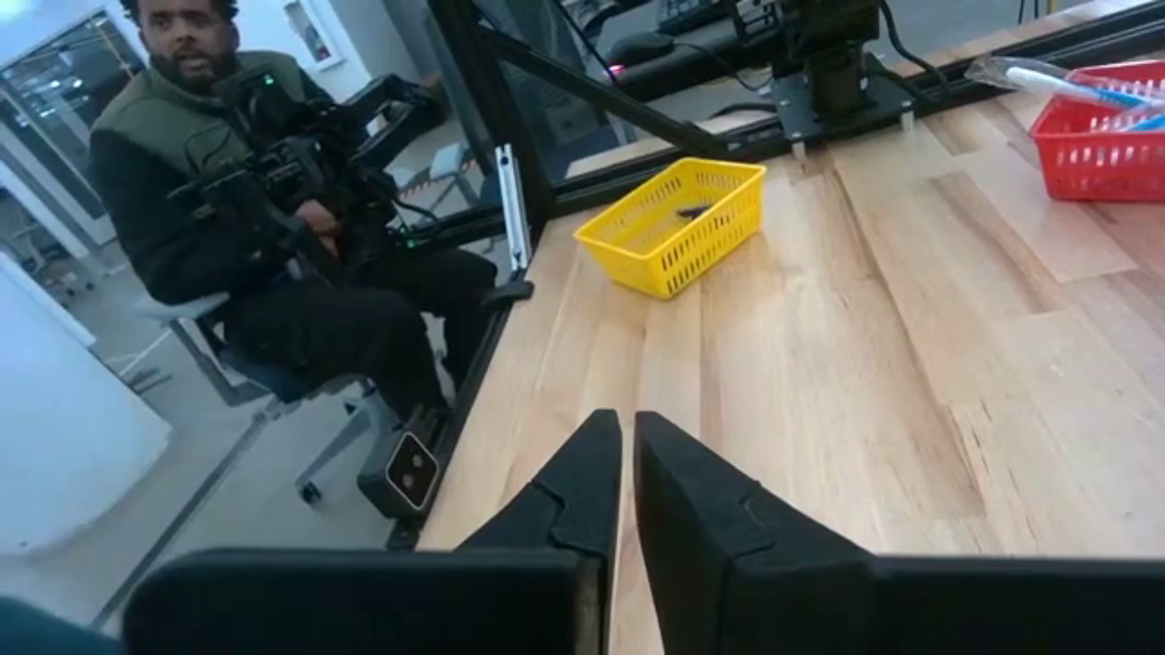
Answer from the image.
the yellow basket width (real) (inches) = 6.5
